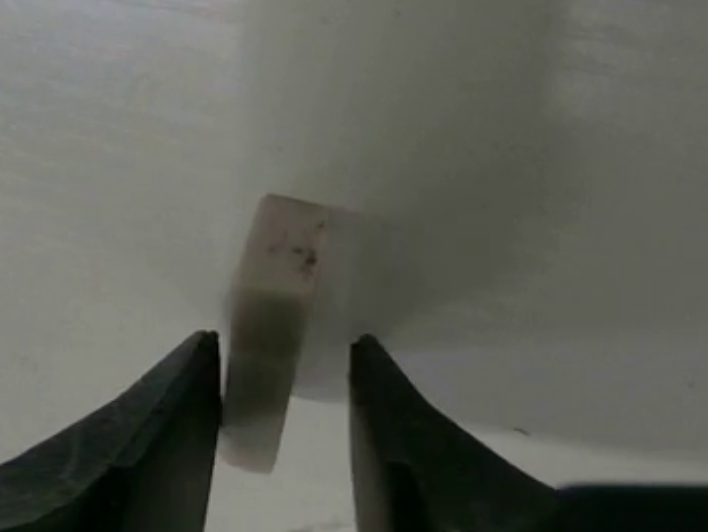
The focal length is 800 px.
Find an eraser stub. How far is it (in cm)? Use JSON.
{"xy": [276, 284], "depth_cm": 12.0}
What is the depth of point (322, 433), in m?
0.175
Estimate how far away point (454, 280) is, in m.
0.135
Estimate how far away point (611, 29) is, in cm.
10.1
